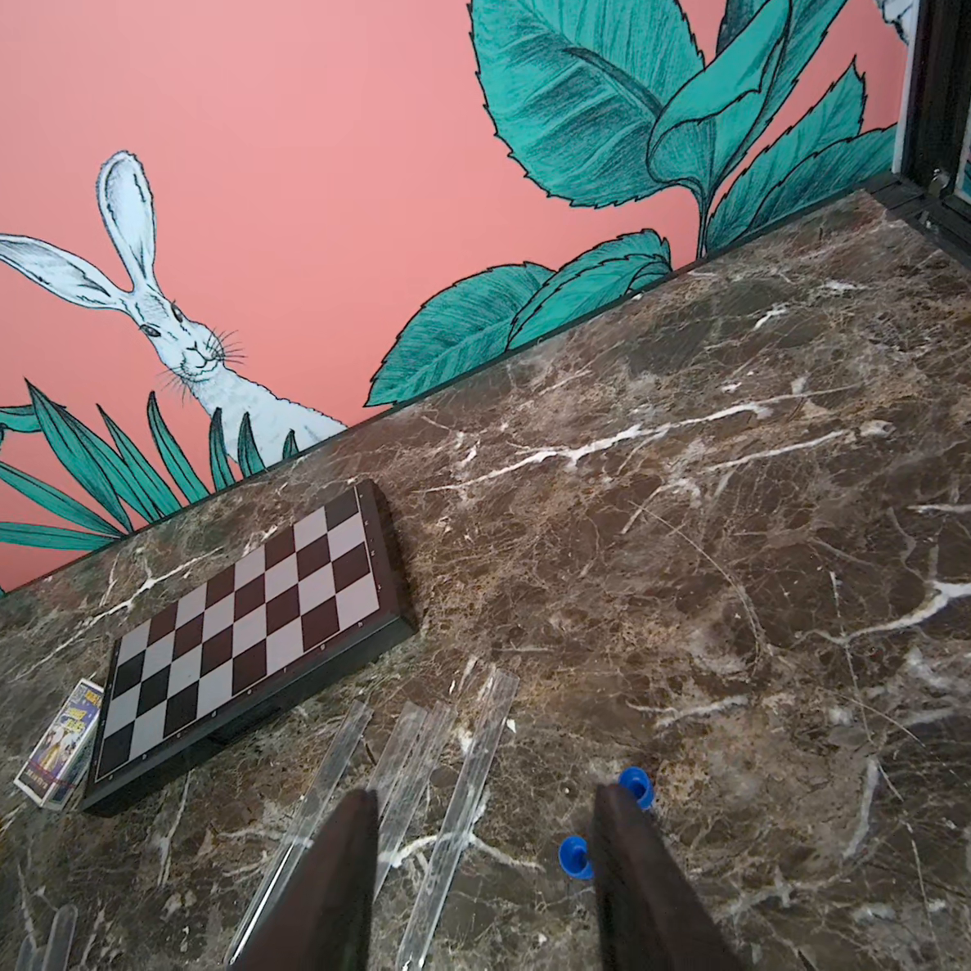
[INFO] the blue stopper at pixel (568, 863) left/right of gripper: Right
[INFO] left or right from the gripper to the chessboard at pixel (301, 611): Left
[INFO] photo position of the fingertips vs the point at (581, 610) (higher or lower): Lower
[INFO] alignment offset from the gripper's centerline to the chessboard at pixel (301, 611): 137 mm to the left / 176 mm down
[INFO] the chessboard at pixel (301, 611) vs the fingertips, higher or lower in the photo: Higher
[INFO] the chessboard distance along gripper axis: 276 mm
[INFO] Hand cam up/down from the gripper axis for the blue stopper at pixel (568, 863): Down
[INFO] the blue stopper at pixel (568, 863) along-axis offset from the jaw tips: 100 mm
